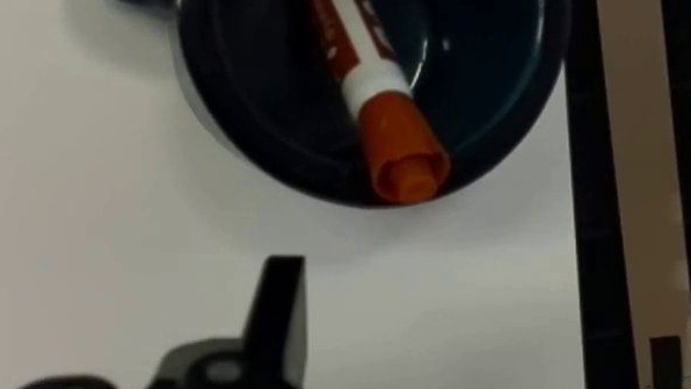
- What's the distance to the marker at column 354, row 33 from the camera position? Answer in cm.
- About 23.1 cm.
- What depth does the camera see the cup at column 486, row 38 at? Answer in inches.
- Depth: 10.3 in.
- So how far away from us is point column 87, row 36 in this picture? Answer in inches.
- Roughly 10.9 in.
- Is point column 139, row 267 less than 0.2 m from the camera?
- no
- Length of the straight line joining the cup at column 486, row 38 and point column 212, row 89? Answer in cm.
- It's about 9.6 cm.
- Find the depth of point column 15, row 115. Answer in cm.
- That's 27.2 cm.
